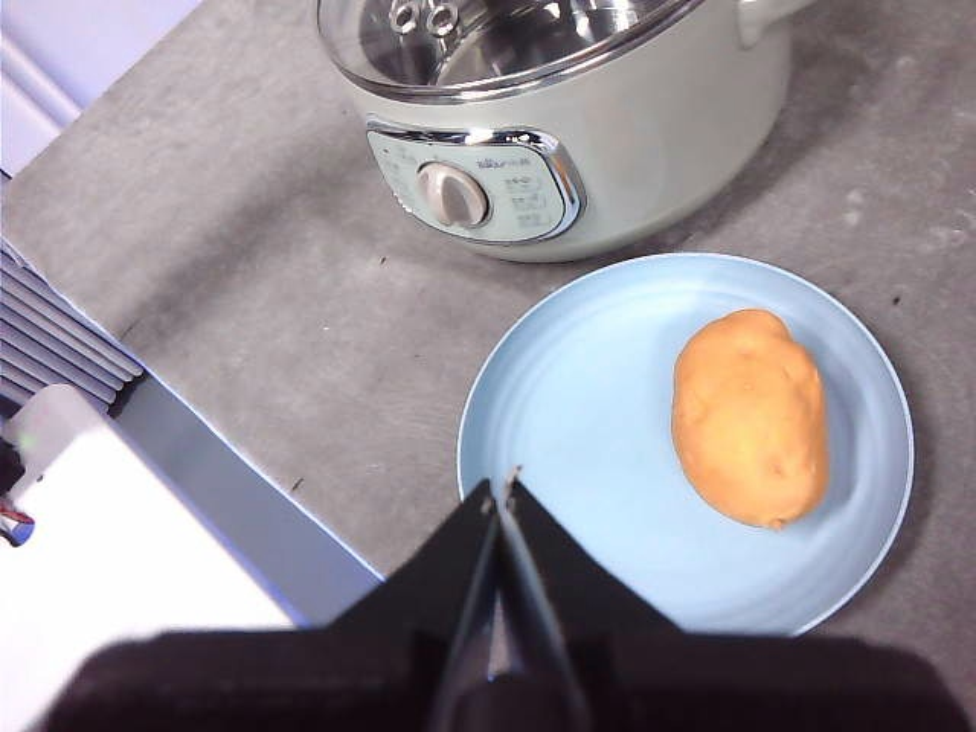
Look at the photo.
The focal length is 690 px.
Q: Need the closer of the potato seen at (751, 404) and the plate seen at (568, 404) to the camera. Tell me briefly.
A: Closer: the potato
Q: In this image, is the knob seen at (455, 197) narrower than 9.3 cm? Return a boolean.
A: true
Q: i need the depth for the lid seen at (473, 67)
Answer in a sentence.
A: That's 45.0 cm.
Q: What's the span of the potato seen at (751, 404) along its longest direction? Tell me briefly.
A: 9.0 cm end to end.
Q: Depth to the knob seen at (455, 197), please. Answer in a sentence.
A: It's 34.6 cm away.
